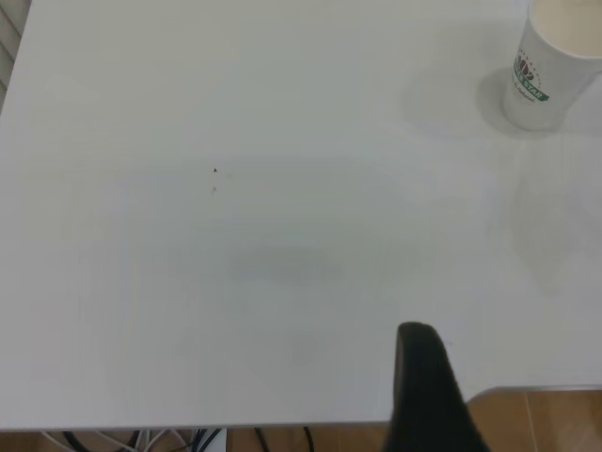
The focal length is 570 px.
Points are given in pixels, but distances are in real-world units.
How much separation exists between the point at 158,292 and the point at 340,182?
0.195 metres

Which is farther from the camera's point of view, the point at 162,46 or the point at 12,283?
the point at 162,46

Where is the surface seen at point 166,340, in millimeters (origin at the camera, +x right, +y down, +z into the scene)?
(-119, 90, 485)

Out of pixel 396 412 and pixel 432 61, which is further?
pixel 432 61

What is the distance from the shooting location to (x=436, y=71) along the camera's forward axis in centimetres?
60.9

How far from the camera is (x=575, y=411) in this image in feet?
4.000

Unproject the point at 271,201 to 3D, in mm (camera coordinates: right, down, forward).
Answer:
(-34, -29, 541)

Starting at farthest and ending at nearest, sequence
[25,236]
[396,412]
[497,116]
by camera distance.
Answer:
[497,116], [25,236], [396,412]

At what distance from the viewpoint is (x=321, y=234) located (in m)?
0.527

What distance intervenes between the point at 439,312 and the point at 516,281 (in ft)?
0.247

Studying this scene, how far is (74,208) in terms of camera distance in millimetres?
539

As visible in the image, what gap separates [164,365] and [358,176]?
246 millimetres

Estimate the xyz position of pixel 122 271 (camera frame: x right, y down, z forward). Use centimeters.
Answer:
(-16.3, 3.4, 51.2)

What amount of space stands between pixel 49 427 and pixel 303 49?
43.5cm

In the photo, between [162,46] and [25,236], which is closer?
[25,236]

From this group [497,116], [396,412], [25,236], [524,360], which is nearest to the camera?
[396,412]

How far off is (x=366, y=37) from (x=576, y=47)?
0.751 ft

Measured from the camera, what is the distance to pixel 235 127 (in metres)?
0.578

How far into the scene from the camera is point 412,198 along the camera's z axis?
1.779 feet

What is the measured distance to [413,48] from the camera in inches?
24.50

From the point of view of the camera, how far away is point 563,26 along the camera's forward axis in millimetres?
472

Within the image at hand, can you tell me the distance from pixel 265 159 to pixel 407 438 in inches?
19.38

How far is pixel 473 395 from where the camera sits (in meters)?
0.464
